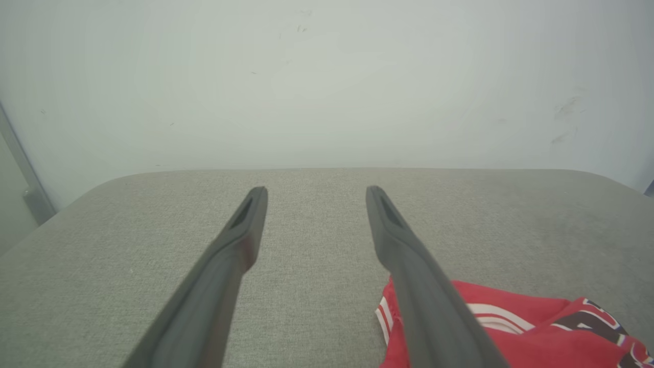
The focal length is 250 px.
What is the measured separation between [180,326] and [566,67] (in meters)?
0.912

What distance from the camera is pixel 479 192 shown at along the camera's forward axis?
16.37 inches

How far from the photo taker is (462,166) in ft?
2.350

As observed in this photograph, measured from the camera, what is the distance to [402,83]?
597 millimetres

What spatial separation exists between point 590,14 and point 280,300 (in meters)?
0.911

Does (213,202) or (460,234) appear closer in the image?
(460,234)

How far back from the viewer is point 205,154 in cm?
64.5

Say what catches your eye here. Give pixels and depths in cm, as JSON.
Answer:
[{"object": "garment", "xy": [520, 326], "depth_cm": 20.2}]

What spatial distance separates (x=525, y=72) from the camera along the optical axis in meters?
0.610

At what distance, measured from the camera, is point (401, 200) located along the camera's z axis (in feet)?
1.265

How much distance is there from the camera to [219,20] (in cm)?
51.1

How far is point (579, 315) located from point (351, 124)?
52.0 centimetres

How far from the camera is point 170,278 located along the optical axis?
0.818ft

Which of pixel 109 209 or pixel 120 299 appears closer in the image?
pixel 120 299

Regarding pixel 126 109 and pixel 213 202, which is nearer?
pixel 213 202

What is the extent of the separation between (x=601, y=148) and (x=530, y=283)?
826 mm

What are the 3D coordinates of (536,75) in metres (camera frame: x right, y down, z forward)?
(0.540, -0.248, 0.617)

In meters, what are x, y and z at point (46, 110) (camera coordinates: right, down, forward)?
(-0.668, -0.150, 0.569)
